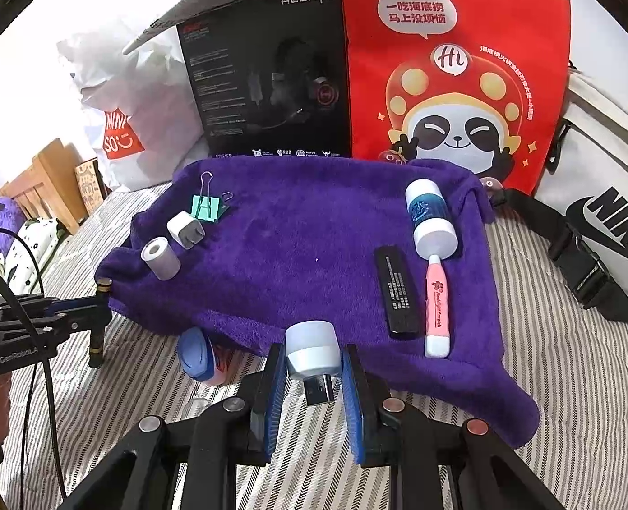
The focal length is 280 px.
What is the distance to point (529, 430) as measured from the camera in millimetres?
104

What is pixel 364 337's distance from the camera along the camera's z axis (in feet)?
0.591

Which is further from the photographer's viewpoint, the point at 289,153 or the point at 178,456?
the point at 289,153

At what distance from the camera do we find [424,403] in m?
0.145

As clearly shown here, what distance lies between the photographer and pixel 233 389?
6.53 inches

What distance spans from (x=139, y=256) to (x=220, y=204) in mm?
102

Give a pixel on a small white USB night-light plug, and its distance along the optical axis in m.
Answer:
[311,354], 0.103 m

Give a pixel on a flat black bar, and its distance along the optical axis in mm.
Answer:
(396, 291), 189 mm

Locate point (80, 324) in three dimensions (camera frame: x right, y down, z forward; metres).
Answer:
(-0.178, 0.048, 0.150)

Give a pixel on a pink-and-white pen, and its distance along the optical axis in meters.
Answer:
(437, 309), 0.175 meters

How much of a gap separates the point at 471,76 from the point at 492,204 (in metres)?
0.135

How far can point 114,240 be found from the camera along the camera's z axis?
0.308 meters

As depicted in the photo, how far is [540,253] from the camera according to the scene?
21.8cm

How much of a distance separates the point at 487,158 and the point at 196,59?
0.365m

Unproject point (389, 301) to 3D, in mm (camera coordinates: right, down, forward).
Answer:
(52, 32, 185)

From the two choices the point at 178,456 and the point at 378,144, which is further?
the point at 378,144

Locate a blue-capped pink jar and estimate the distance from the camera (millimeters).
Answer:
[202,356], 150 millimeters

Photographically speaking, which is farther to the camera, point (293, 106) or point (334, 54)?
point (293, 106)

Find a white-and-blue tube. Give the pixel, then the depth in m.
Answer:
[430, 223], 0.203 m

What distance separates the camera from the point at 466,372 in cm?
12.2

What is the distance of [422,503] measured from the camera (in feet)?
0.121

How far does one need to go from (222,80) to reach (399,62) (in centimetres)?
21.0
